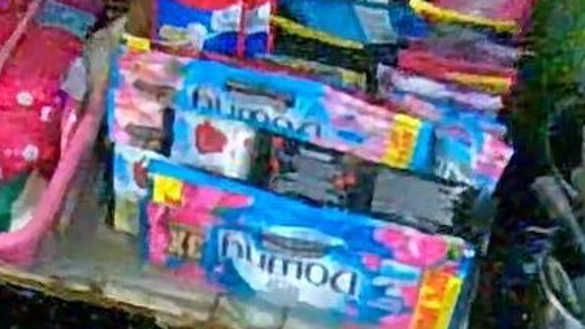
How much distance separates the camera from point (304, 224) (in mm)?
685

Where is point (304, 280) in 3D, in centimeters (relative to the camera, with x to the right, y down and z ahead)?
(0.9, 8.3, 70.1)

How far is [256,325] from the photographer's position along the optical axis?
2.444 ft

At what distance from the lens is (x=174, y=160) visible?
733mm

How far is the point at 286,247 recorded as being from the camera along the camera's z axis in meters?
0.69

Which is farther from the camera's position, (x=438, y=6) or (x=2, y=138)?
(x=2, y=138)

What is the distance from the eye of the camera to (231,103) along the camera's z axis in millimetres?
714

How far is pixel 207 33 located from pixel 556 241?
0.980 feet

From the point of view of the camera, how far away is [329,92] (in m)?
0.69

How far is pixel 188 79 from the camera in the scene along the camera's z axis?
716mm

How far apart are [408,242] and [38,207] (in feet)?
0.93

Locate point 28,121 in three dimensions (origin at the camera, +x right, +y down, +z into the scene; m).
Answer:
(-0.212, -0.034, 0.779)

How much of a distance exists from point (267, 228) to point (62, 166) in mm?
182

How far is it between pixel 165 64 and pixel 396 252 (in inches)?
8.59

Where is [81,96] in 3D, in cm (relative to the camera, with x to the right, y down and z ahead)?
(-17.2, -5.5, 79.1)

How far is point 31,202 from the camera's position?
758 millimetres

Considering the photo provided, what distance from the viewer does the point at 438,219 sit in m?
0.70

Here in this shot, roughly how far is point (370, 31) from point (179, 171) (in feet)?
0.56

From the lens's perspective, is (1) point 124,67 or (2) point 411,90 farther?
(1) point 124,67

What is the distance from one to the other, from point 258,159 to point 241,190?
0.03 meters
